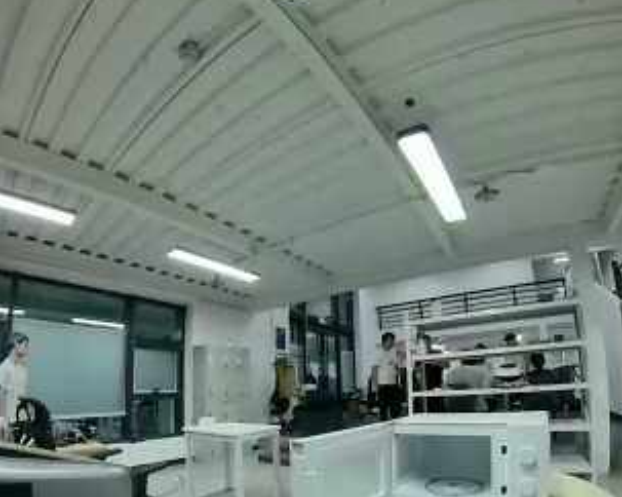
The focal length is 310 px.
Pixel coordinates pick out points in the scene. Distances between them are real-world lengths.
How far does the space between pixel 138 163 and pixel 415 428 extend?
109.40 inches

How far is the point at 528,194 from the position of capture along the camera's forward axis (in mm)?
2805

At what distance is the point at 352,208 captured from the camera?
10.767 feet

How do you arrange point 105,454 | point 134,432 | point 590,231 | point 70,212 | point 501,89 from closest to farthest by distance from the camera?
point 105,454 < point 501,89 < point 70,212 < point 590,231 < point 134,432

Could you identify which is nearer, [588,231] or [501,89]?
[501,89]

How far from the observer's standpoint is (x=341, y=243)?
400.6 cm

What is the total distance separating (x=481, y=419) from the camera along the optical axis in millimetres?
678

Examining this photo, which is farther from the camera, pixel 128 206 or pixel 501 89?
pixel 128 206

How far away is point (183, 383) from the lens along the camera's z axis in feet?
15.08

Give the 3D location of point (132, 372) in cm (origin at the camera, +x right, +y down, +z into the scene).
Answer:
(-279.9, 173.5, 419.6)

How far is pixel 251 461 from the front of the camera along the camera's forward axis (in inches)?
156.46

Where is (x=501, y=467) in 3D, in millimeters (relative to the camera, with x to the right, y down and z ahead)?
(463, 495, 533)

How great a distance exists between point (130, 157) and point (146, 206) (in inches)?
20.09

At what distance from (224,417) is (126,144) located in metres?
3.96

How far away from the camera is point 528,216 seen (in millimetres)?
3150

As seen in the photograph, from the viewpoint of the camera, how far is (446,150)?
2459 millimetres

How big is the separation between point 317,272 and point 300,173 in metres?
2.18

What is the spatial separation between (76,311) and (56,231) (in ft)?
4.66

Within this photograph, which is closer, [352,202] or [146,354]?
[352,202]

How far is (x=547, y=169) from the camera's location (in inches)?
82.04

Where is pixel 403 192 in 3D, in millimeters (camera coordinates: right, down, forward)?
(867, -564, 2994)

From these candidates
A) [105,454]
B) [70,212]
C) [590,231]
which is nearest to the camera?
[105,454]

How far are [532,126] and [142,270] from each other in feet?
16.32
